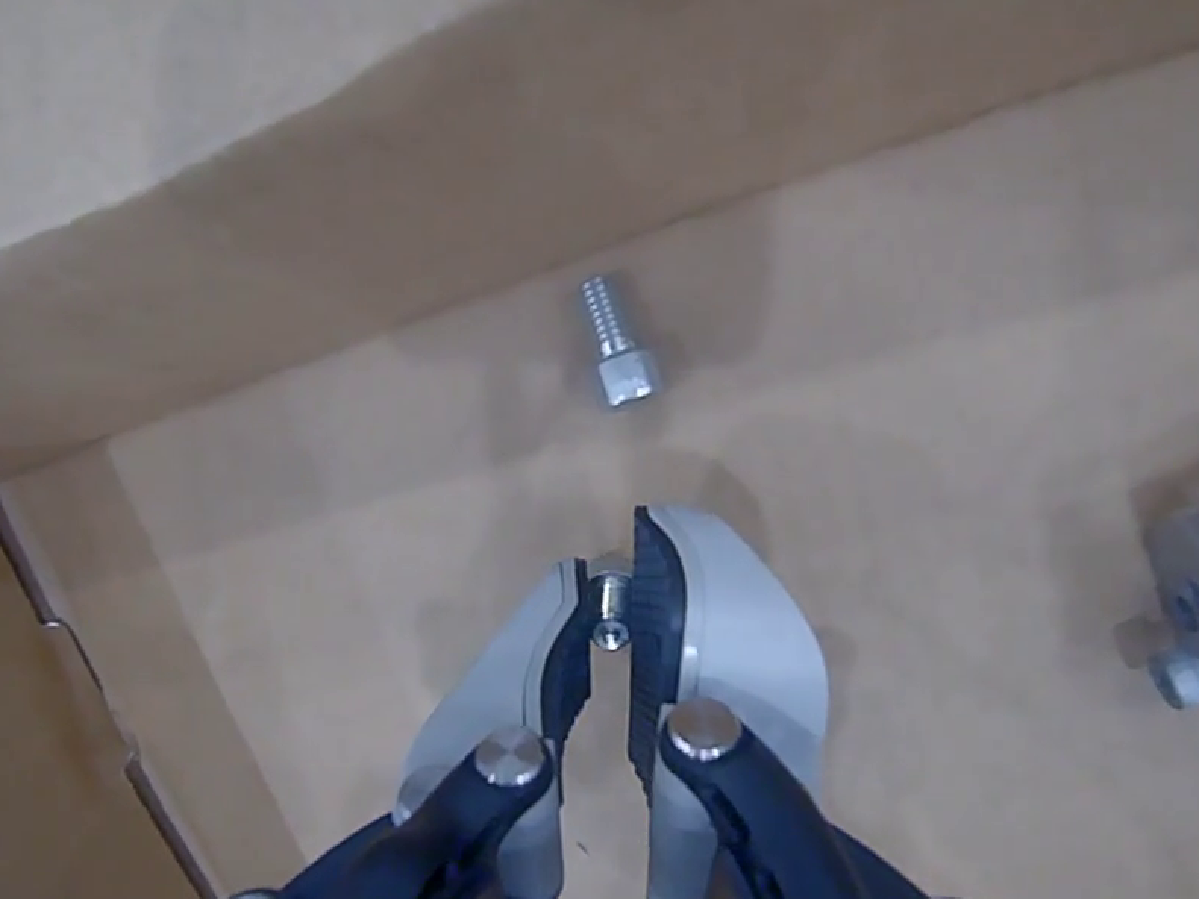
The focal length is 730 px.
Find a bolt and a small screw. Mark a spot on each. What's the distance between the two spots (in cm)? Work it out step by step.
Bolt: pixel (619, 347), depth ≈ 11.9 cm
Small screw: pixel (611, 628), depth ≈ 12.0 cm
Gap in the image plane ≈ 4.6 cm
Depth gap = 12.0 − 11.9 = 0.1 cm
Distance = √(gap in the image plane² + depth gap²) = √(4.6² + 0.1²) = 4.6 cm
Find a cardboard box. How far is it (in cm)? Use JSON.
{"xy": [49, 20], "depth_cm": 6.9}
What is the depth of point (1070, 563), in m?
0.126
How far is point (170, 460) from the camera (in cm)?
14.6
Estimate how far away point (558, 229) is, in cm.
10.8
